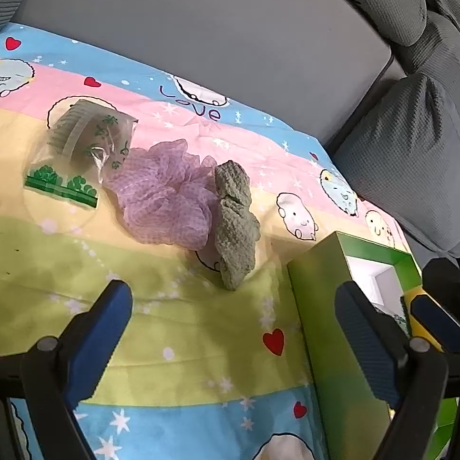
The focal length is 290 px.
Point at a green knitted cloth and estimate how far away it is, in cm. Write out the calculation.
Location: (236, 233)
Edge pixels: (237, 163), (237, 287)
Size in the image = 287 - 163 = 124 px
Actual size: about 10.3 cm
Distance from the camera = focal length * actual size / size in the image = 290 * 10.3 / 124 = 24.1 cm
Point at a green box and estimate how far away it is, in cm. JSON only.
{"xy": [355, 420], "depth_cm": 18.1}
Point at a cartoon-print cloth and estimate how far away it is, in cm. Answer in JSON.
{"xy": [202, 416], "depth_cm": 16.5}
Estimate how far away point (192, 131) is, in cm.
37.1
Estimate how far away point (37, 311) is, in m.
0.145
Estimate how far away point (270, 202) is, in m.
0.368
